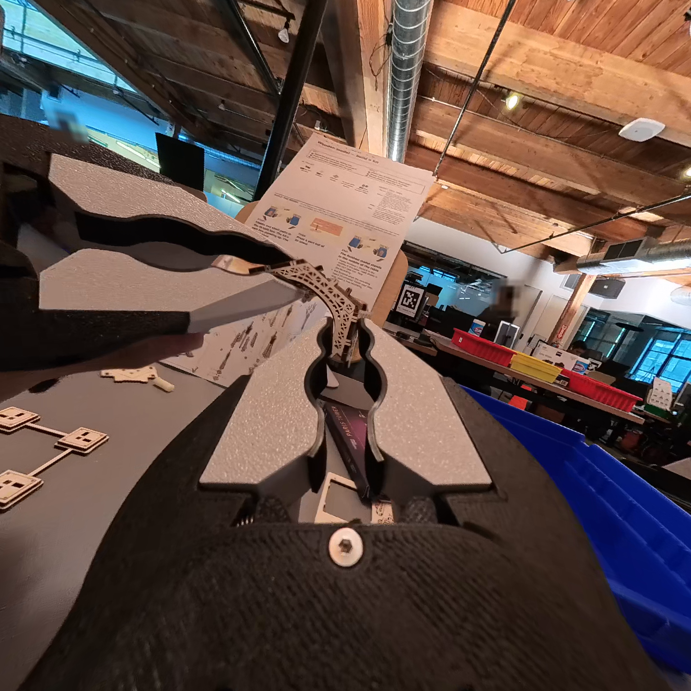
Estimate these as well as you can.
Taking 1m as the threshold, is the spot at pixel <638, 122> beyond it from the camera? Yes
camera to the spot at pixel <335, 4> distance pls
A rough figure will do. 220cm
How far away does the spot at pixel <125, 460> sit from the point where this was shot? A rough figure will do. 24cm
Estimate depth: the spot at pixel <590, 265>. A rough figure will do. 494cm
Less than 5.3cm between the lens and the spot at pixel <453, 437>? No
